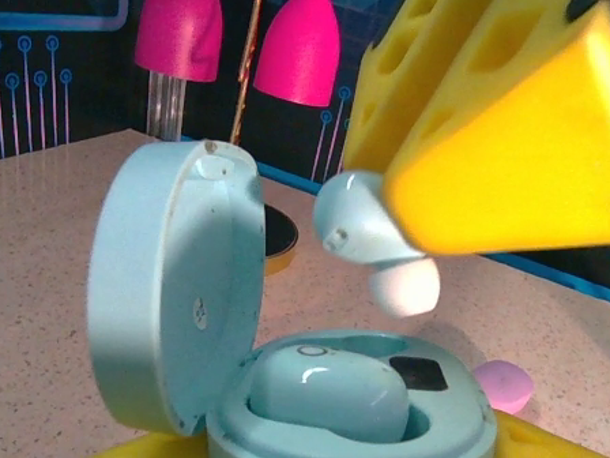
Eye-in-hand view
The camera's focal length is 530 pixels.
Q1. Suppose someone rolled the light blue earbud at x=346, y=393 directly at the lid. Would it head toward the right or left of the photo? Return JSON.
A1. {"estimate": "left"}

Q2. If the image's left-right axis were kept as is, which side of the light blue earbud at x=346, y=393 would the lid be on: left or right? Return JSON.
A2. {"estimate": "left"}

